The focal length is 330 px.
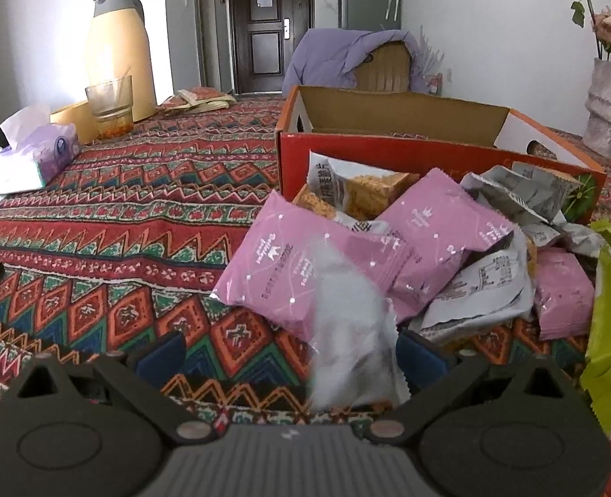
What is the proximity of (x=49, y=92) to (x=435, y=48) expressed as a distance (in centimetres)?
336.7

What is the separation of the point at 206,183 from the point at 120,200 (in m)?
0.09

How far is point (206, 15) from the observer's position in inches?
123.43

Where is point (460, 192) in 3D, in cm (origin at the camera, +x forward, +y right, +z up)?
(18.1, 9.3, 3.4)

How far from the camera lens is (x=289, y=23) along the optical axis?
151.65 inches

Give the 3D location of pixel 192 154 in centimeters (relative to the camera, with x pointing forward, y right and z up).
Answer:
(38.6, -14.0, 11.8)

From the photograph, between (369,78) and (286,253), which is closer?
(286,253)

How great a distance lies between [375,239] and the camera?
0.17m

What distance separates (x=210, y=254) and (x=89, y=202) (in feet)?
0.62

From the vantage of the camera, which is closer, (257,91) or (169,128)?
(169,128)

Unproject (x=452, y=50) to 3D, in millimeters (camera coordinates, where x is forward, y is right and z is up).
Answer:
(1602, 900, 1197)

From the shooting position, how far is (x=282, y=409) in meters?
0.14

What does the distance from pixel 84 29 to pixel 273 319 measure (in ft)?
10.62

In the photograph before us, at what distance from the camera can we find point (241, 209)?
0.28 m

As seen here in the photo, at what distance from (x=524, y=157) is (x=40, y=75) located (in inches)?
143.75

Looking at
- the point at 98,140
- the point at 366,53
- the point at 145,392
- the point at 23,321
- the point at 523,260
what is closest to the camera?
the point at 145,392

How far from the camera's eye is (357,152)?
231 mm

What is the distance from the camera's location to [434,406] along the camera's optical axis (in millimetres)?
65

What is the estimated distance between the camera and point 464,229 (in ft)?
0.53

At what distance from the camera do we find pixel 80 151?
44.7 cm

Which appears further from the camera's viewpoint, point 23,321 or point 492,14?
point 492,14

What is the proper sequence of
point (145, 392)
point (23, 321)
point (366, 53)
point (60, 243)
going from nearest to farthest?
point (145, 392)
point (23, 321)
point (60, 243)
point (366, 53)

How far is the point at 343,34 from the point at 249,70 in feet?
12.12
